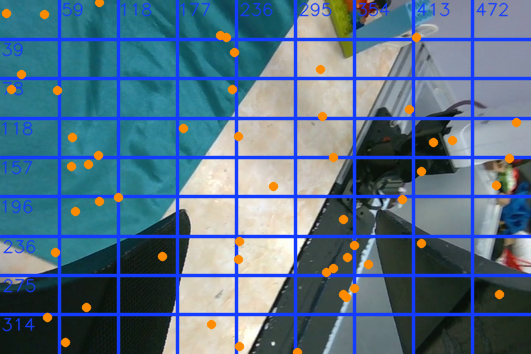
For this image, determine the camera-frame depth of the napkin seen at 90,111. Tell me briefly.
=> The napkin seen at 90,111 sits about 290 millimeters away.
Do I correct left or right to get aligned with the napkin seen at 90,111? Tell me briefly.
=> Left, as far as I can tell.
